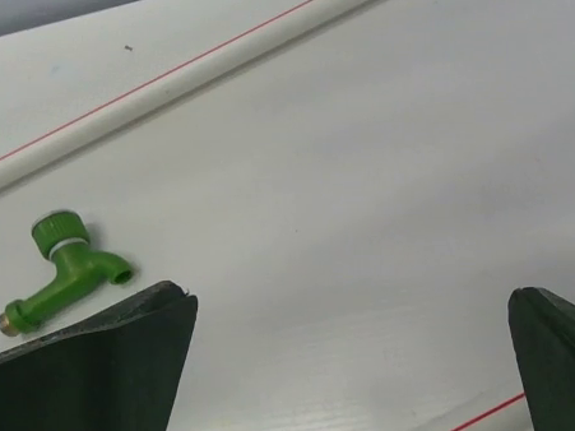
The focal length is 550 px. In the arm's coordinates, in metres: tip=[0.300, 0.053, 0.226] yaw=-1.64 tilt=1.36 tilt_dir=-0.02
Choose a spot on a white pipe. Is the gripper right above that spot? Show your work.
White pipe: at (320, 4)
Spot straight below the gripper: (433, 413)
Error right in the image ≈ -0.080 m
Error up in the image ≈ 0.360 m
Image right, in the arm's axes = (cos(yaw), sin(yaw)) = (cos(-1.64), sin(-1.64)) = (-0.069, -0.998)
Image up, in the arm's axes = (-sin(yaw), cos(yaw)) = (0.998, -0.069)
Move = error right * image right + error up * image up = -0.080 * (-0.069, -0.998) + 0.360 * (0.998, -0.069) = (0.365, 0.055) m
Target = tip + move = (0.300, 0.053) + (0.365, 0.055) = (0.665, 0.108) m
Length of the move = sqrt(0.365^2 + 0.055^2) = 0.369 m
Lined up (within 0.02 m)? 0.369 >= 0.02, so no
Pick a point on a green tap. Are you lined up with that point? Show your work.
Green tap: at (87, 265)
Spot straight below the gripper: (433, 413)
Error right in the image ≈ -0.257 m
Error up in the image ≈ 0.112 m
Image right, in the arm's axes = (cos(yaw), sin(yaw)) = (cos(-1.64), sin(-1.64)) = (-0.069, -0.998)
Image up, in the arm's axes = (-sin(yaw), cos(yaw)) = (0.998, -0.069)
Move = error right * image right + error up * image up = -0.257 * (-0.069, -0.998) + 0.112 * (0.998, -0.069) = (0.130, 0.249) m
Target = tip + move = (0.300, 0.053) + (0.130, 0.249) = (0.430, 0.302) m
Length of the move = sqrt(0.130^2 + 0.249^2) = 0.281 m
Lined up (within 0.02 m)? 0.281 >= 0.02, so no
